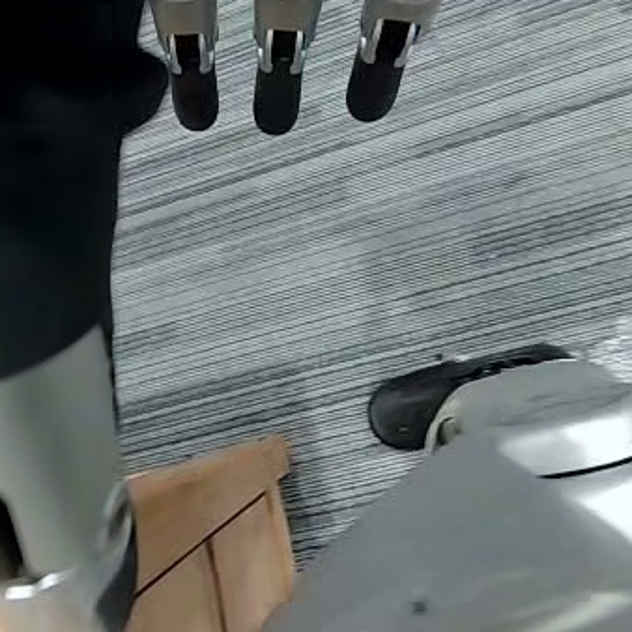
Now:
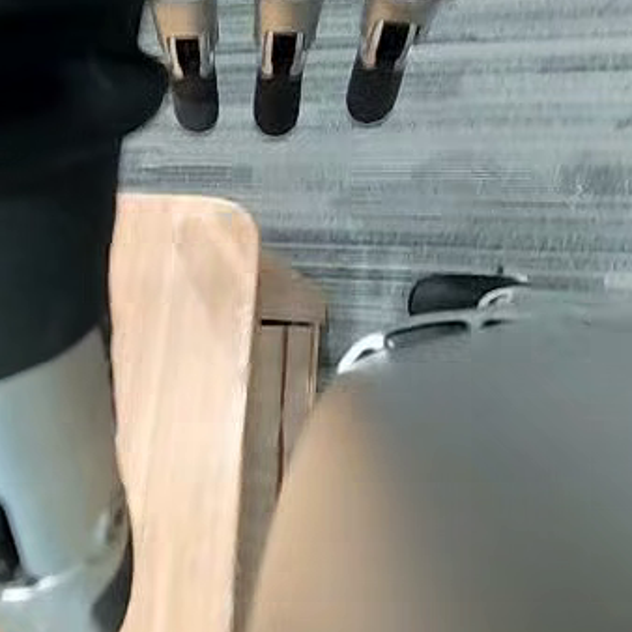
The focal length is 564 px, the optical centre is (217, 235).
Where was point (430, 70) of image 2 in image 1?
[316, 180]
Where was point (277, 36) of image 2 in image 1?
on the gripper
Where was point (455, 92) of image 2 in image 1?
[345, 195]
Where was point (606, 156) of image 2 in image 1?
[506, 218]
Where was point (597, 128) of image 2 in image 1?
[488, 194]
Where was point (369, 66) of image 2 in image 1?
on the gripper
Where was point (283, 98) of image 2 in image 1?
on the gripper
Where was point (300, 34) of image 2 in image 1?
on the gripper
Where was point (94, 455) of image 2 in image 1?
on the gripper
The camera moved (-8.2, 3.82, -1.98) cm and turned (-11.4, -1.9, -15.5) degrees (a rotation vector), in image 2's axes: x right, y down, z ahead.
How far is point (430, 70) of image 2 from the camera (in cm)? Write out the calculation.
Same point in image 1: (316, 180)
Lens distortion: small
Corrected for the turn = (316, 180) rotated by (11.4, 1.9, 15.5) degrees = (366, 96)
Parallax in x = 366 − 430 = -64 px
Pixels from centre = 366 − 217 = 149 px
Depth = (focal length × move right − pixels from centre × move ahead) ÷ parallax = (564 × (-8.2) − 149 × (-1.98)) ÷ (-64) = (-4624.8 − (-295.02)) ÷ (-64) = -4329.78 ÷ (-64) = 67.7 cm
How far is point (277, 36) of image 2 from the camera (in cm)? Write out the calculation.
Same point in image 1: it moves with the camera, so can't triangulate
Estimated depth ≈ 15.5 cm
